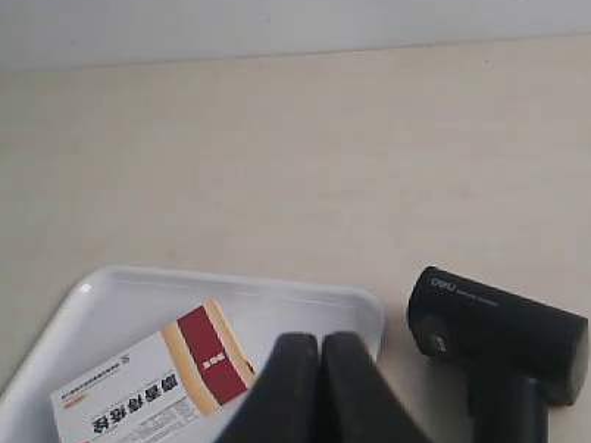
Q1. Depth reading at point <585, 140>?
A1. The depth is 55.6 cm.

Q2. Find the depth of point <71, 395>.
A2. The depth is 45.6 cm.

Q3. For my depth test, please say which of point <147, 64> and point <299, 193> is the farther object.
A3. Point <147, 64> lies farther out.

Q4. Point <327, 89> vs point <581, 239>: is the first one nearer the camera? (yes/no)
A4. No.

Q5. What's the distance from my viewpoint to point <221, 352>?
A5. 44.6 cm or so.

